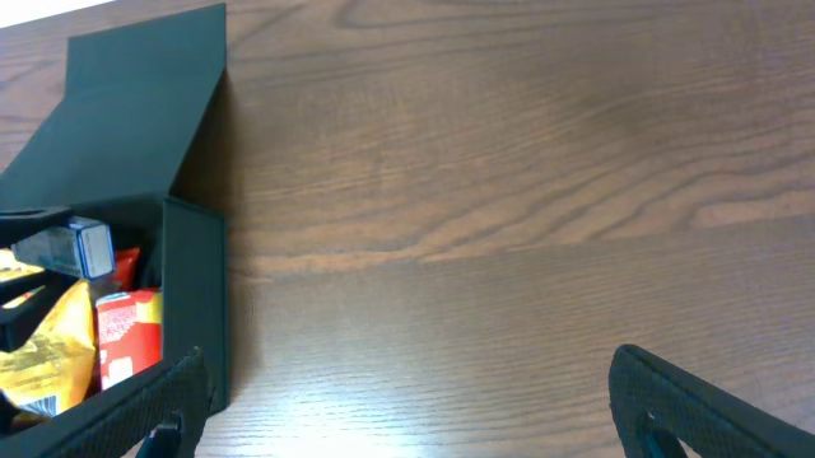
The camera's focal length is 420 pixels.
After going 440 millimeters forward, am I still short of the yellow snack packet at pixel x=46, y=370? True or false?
False
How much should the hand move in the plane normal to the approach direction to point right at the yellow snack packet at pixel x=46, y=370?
Left 290 millimeters, down 172 millimeters
